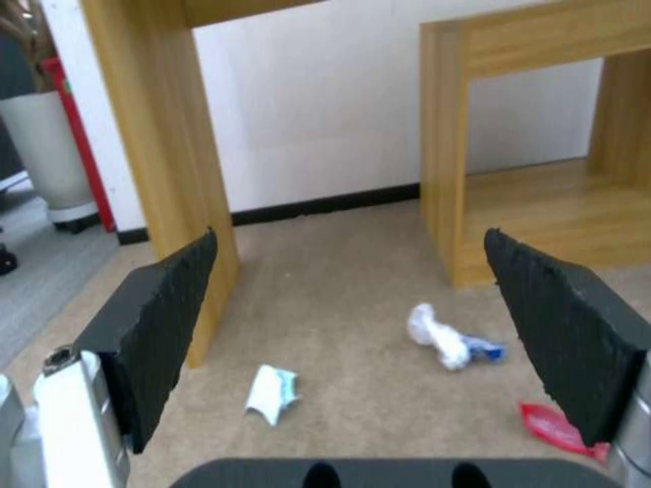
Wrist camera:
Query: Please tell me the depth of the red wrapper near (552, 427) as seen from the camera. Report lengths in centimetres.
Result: 51.1 centimetres.
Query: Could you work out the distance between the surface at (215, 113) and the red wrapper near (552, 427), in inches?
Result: 46.1 inches.
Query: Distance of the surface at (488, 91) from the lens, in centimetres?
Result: 112.6 centimetres.
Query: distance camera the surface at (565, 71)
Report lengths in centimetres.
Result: 110.1 centimetres.
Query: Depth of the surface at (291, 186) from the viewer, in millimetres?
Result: 1277 millimetres.
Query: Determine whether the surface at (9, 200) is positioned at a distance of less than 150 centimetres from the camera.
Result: No.
